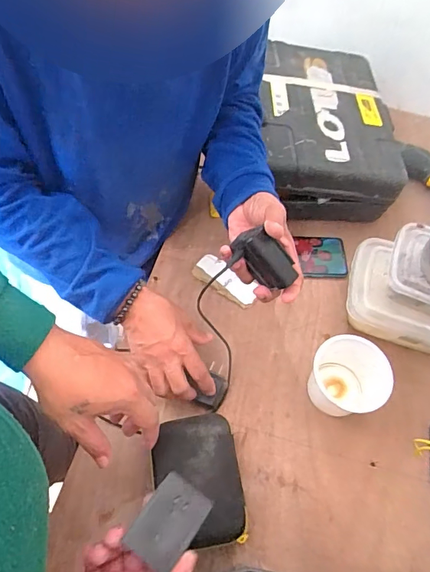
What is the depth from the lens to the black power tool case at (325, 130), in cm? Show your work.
Edges: (302, 46), (353, 222)
Physical size across the line of sight ≈ 32.0 cm
Size in the image = sqrt((353 - 302)^2 + (222 - 46)^2) = 183 px
Focal length ≈ 430 px
Depth = focal length * physical size / size in the image = 430 * 32.0 / 183 = 75.2 cm
